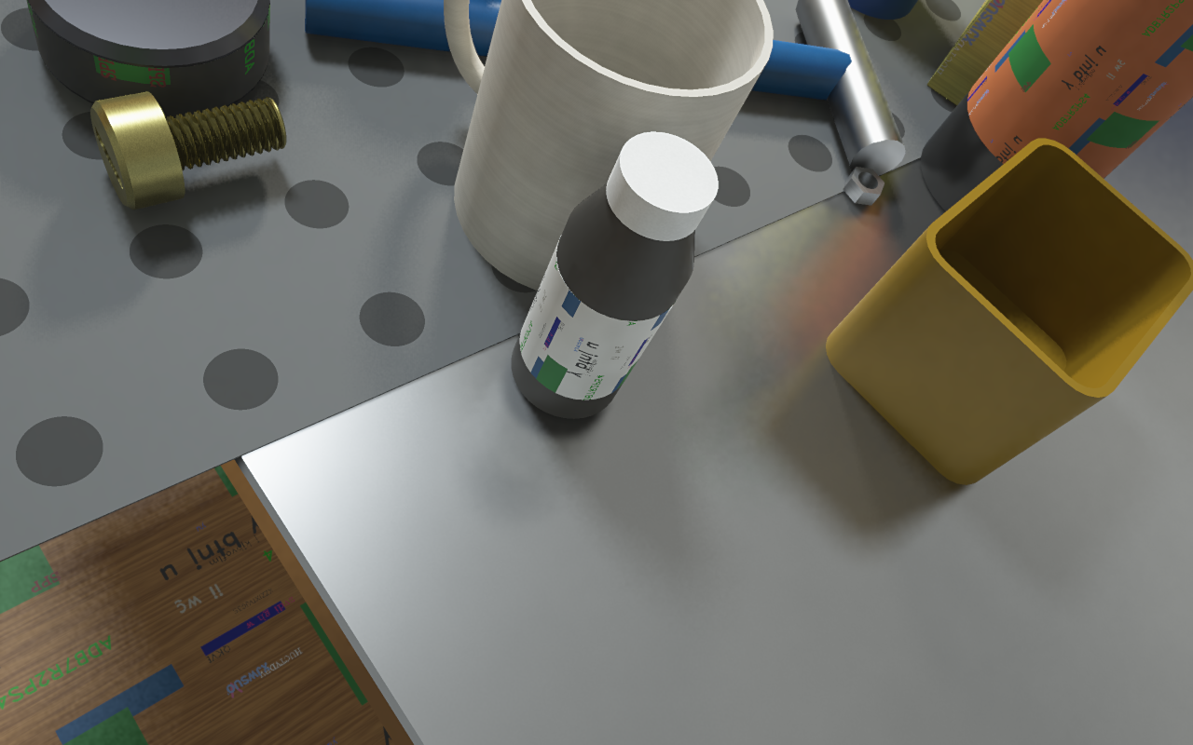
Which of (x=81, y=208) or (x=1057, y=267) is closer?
(x=81, y=208)

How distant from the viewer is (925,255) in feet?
1.15

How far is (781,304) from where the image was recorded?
0.42 metres

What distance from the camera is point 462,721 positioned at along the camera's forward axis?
29.3cm

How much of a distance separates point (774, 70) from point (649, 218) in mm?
232

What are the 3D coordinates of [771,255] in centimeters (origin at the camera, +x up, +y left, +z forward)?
(5.3, -7.8, 43.2)

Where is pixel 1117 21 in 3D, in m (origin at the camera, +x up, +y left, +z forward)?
(0.141, -0.208, 0.385)

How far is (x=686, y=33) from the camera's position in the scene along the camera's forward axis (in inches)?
14.49

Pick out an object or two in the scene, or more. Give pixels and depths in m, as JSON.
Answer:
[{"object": "bin", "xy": [1043, 281], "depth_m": 0.442}, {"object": "nut", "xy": [863, 185], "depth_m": 0.473}]

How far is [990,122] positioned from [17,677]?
838mm

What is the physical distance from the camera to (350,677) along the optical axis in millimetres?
876

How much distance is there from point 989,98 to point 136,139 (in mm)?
362

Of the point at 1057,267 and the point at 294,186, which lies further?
the point at 1057,267

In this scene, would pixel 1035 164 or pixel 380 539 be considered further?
pixel 1035 164

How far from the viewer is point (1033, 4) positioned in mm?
475

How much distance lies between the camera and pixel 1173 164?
0.57 m

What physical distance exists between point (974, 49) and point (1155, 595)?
0.934 ft

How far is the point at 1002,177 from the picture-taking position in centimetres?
38.5
